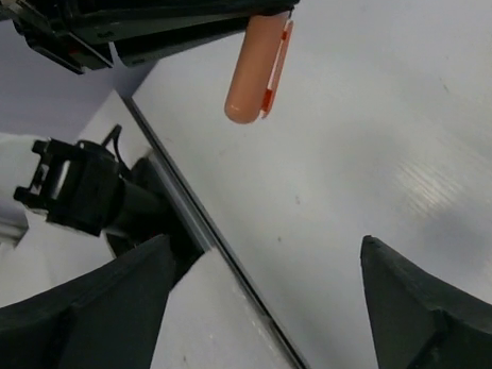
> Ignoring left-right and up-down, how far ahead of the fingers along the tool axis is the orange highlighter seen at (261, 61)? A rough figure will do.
6 cm
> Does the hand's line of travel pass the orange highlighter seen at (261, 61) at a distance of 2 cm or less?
No
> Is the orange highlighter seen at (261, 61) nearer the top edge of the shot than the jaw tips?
Yes
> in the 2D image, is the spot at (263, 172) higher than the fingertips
Yes
